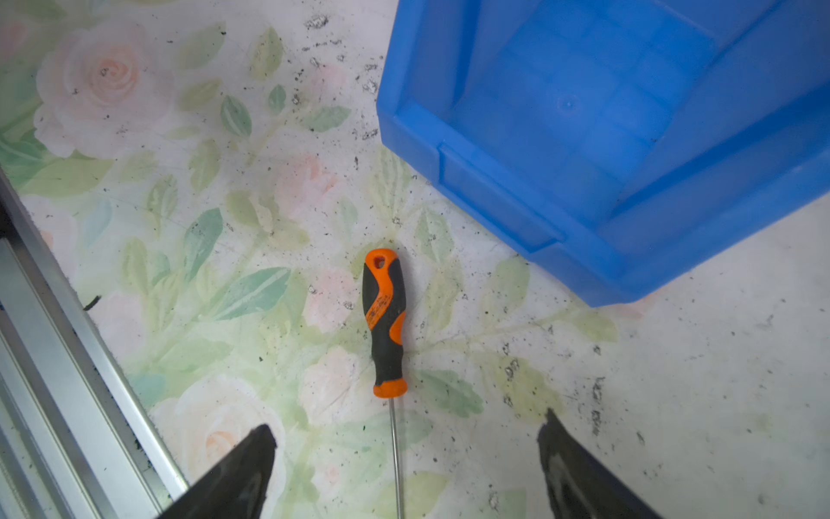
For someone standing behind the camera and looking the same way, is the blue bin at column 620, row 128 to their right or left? right
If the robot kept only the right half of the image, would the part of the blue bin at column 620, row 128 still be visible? yes
